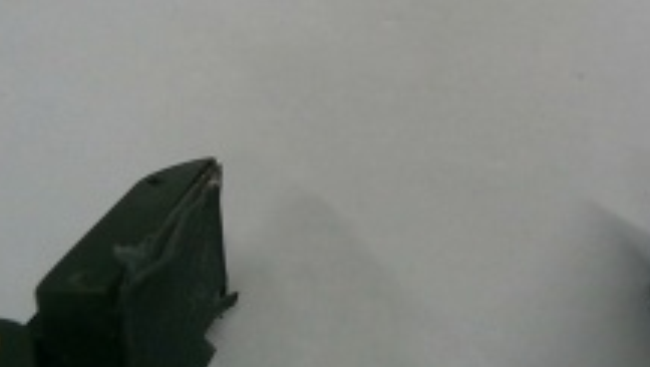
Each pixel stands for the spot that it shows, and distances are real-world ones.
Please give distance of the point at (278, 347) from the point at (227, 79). roughly 5.3 centimeters
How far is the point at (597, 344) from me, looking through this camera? roughly 9.8 centimeters
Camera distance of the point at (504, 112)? roughly 11.9 centimeters
